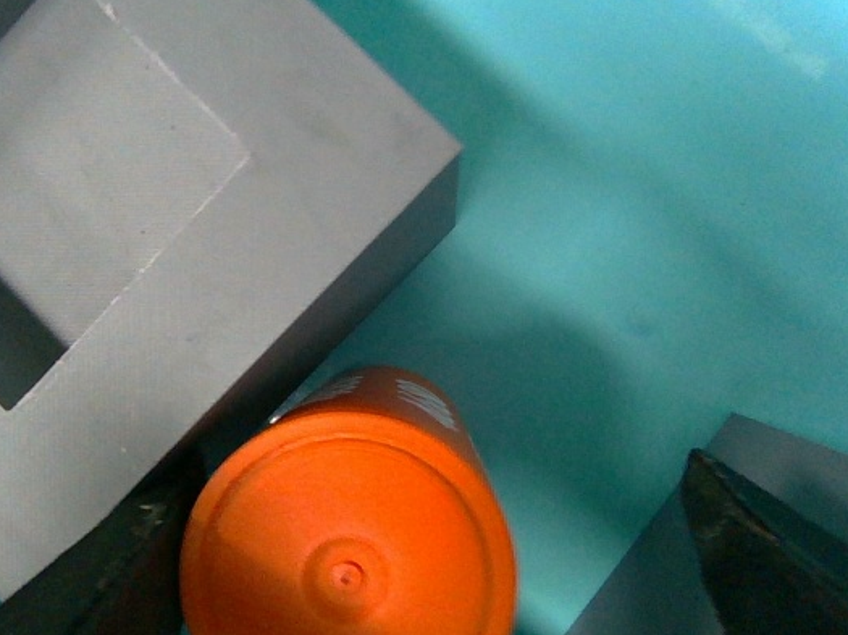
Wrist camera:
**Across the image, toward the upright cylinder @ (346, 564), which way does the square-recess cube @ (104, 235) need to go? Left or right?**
Right.

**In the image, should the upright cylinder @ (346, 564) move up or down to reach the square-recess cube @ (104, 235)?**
Up.

